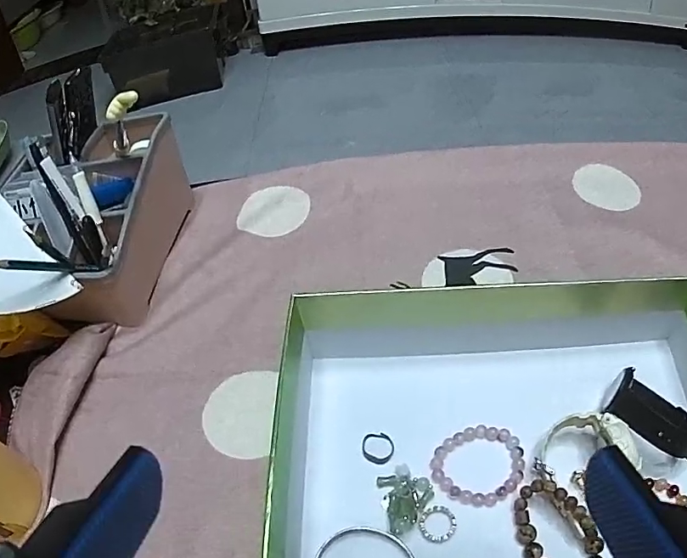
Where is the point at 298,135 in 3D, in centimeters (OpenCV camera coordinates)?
(-12.4, -38.8, 137.5)

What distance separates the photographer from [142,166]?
40.7cm

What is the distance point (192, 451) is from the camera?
0.333 m

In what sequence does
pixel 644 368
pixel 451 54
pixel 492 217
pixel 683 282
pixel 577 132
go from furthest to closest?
1. pixel 451 54
2. pixel 577 132
3. pixel 492 217
4. pixel 644 368
5. pixel 683 282

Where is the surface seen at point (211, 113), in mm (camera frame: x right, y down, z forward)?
(-407, -510, 1518)

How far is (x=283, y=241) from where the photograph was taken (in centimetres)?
45.6

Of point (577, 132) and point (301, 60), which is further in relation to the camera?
point (301, 60)

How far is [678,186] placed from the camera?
0.456 metres

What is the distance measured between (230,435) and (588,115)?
1396 millimetres

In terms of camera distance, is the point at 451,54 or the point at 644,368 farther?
the point at 451,54

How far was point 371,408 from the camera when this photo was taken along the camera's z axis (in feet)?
1.111

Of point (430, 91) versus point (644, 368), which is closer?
point (644, 368)

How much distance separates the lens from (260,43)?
5.798ft

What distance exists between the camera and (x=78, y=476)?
0.324m

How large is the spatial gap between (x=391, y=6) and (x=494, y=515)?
1.683 metres

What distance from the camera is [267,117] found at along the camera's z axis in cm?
145.8

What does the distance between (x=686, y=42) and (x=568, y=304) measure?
2039mm

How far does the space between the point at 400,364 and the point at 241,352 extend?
0.389 feet

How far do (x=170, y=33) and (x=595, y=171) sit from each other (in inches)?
57.79

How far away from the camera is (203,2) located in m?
1.643

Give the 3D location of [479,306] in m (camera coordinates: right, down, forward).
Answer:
(0.084, 0.017, 0.316)

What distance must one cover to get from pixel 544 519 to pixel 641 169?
0.383 metres

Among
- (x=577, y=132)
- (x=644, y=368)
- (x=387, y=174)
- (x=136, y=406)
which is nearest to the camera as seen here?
(x=644, y=368)
